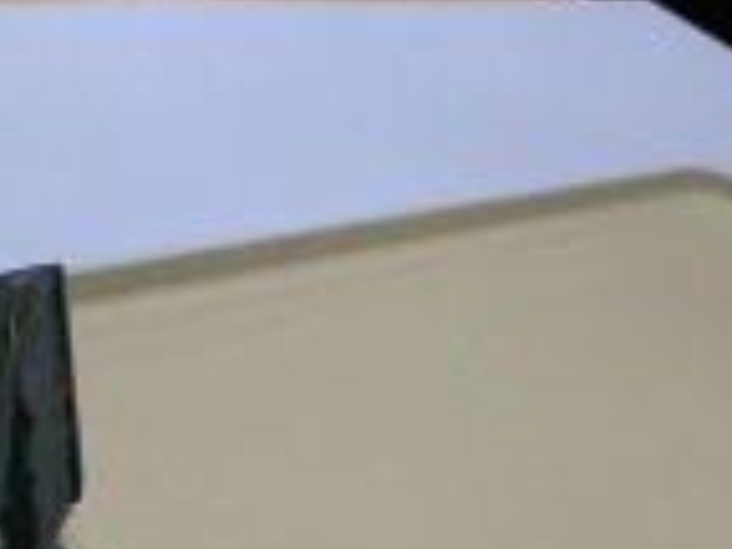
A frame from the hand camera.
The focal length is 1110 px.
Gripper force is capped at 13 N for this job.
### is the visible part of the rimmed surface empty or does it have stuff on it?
The part in view looks empty.

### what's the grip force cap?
The cap is 13 N.

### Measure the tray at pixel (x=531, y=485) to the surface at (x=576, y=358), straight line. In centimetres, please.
7.4

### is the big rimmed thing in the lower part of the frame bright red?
No, it's beige.

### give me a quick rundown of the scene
A plain beige surface with a darker rim, probably a tray, fills most of the lower frame. Behind it is a pale bluish-white surface, with a black area in the top right corner. A dark gripper finger pokes in at the left edge, and the picture is fairly blurry.

